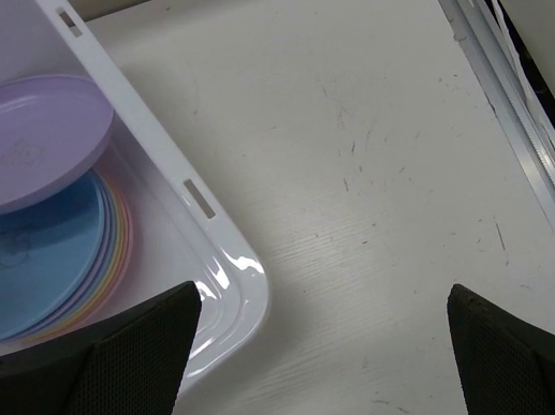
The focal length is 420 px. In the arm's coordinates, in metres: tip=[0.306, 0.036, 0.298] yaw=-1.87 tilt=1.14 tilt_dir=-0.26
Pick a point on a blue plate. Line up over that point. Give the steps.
Blue plate: at (49, 240)
Going straight down, the gripper lands at: (354, 334)
Offset right in the image ≈ -0.292 m
Offset up in the image ≈ 0.082 m
Image right, in the arm's axes = (cos(yaw), sin(yaw)) = (cos(-1.87), sin(-1.87)) = (-0.295, -0.956)
Image up, in the arm's axes = (-sin(yaw), cos(yaw)) = (0.956, -0.295)
Move = offset right × image right + offset up × image up = -0.292 × (-0.295, -0.956) + 0.082 × (0.956, -0.295) = (0.165, 0.255) m
New position = tip + move = (0.306, 0.036) + (0.165, 0.255) = (0.471, 0.291) m
Length of the move = √(0.165² + 0.255²) = 0.304 m
Lined up before moving (within 0.02 m)? 0.304 ≥ 0.02, so no
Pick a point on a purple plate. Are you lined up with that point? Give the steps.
Purple plate: at (54, 118)
Going straight down, the gripper lands at: (354, 334)
Offset right in the image ≈ -0.305 m
Offset up in the image ≈ 0.208 m
Image right, in the arm's axes = (cos(yaw), sin(yaw)) = (cos(-1.87), sin(-1.87)) = (-0.295, -0.956)
Image up, in the arm's axes = (-sin(yaw), cos(yaw)) = (0.956, -0.295)
Move = offset right × image right + offset up × image up = -0.305 × (-0.295, -0.956) + 0.208 × (0.956, -0.295) = (0.289, 0.230) m
New position = tip + move = (0.306, 0.036) + (0.289, 0.230) = (0.595, 0.266) m
Length of the move = √(0.289² + 0.230²) = 0.369 m
Lined up (within 0.02 m)? 0.369 ≥ 0.02, so no
